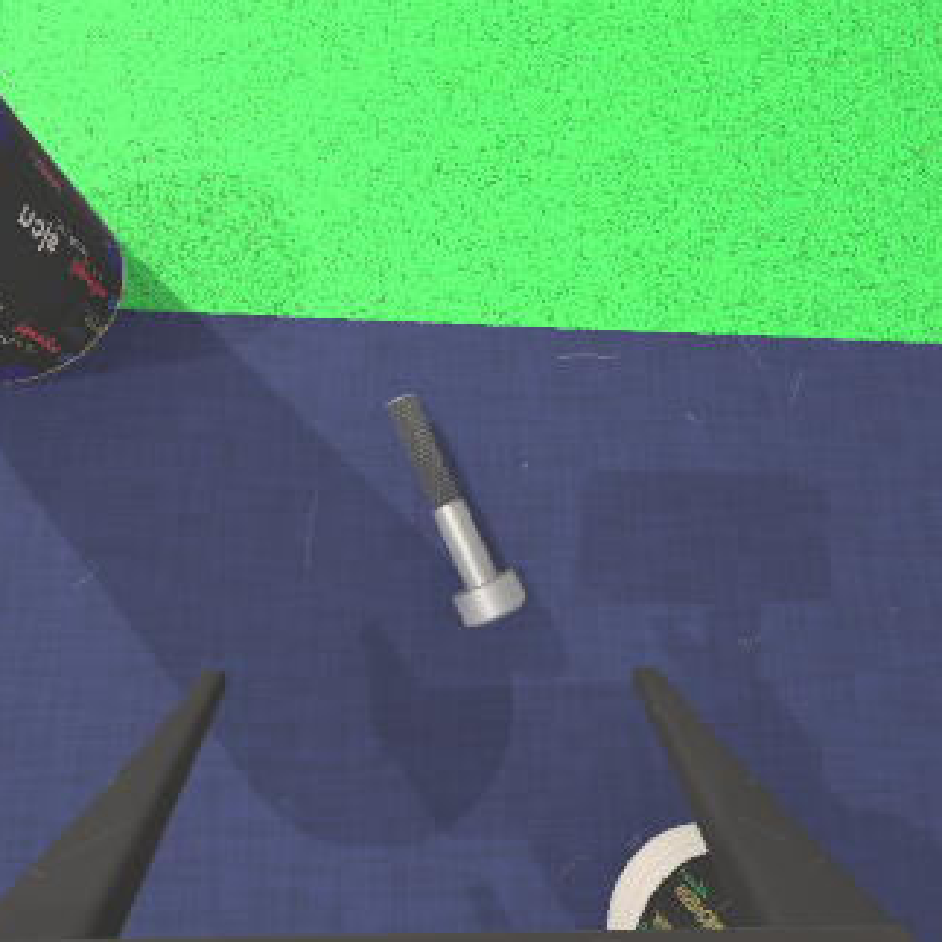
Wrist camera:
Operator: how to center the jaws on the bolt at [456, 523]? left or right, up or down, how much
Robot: 8mm to the right / 3mm up
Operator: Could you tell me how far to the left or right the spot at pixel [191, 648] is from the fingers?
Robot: 67mm to the left
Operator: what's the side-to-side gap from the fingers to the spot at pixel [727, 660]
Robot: 90mm to the right
